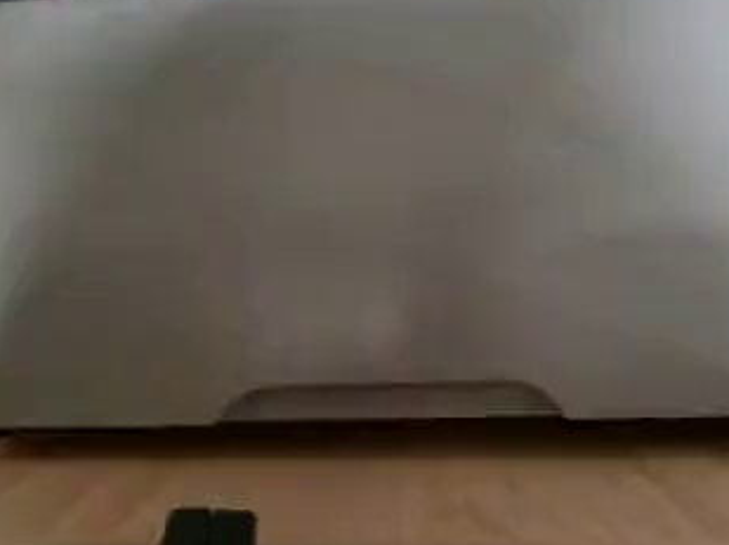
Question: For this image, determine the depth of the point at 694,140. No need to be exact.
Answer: Its depth is about 29 centimeters.

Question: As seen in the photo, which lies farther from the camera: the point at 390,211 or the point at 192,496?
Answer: The point at 390,211 lies farther out.

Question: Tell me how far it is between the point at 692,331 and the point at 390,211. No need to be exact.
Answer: They're about 10 centimeters apart.

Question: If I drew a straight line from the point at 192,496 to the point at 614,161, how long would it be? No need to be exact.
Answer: My estimate is 16 centimeters.

